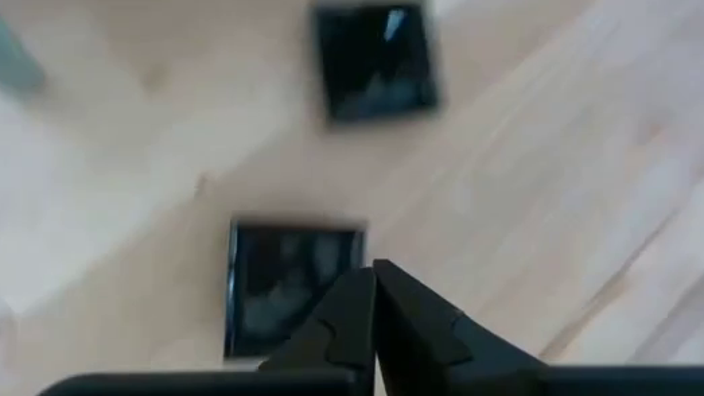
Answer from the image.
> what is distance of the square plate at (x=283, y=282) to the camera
Estimated at 19.2 centimeters.
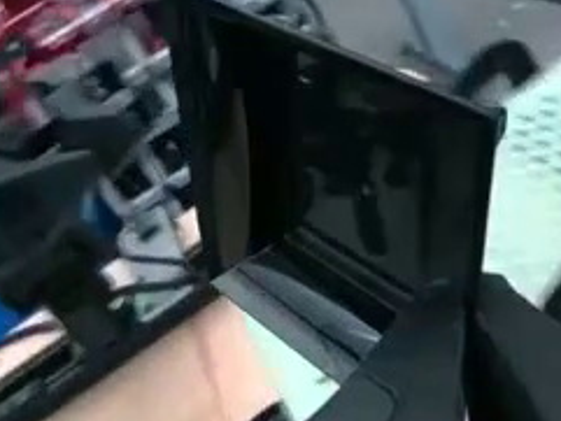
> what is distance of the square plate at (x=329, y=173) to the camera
Estimated at 12.4 centimeters.
